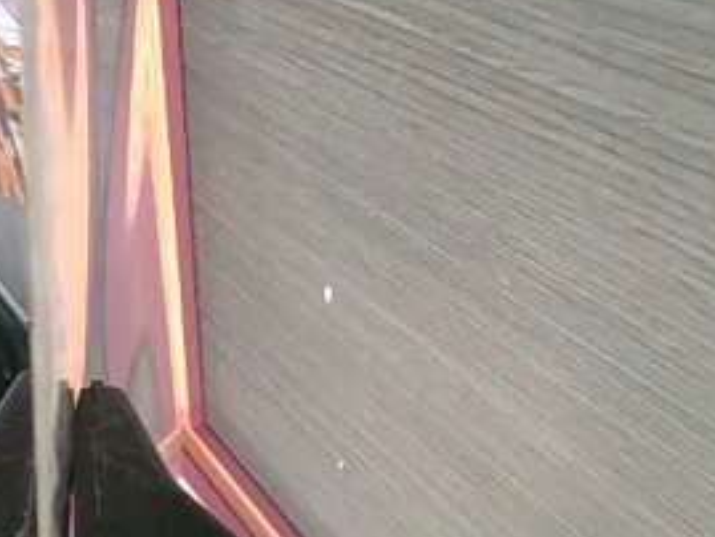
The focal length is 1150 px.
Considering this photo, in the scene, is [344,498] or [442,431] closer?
[442,431]

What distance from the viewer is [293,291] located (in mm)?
354

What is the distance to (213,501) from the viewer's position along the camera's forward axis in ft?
1.454

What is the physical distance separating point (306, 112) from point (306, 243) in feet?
0.136

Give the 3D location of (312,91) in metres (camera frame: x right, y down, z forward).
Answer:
(-0.013, -0.046, 0.307)

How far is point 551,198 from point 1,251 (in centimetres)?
47.0

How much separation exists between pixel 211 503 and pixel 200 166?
142 millimetres

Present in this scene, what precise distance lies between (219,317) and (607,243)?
198mm

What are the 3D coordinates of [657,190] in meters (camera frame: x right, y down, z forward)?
(0.051, -0.014, 0.222)

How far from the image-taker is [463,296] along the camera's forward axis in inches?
11.09

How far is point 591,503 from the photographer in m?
0.267

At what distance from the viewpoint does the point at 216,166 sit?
1.218 ft

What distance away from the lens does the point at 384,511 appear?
34.9 cm

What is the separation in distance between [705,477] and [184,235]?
0.710 ft

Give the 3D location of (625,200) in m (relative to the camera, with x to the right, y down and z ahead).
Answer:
(0.048, -0.013, 0.229)

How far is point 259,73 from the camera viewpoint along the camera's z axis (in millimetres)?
328

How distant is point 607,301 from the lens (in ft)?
0.794

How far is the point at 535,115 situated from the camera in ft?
0.791

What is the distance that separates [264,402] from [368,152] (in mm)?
133
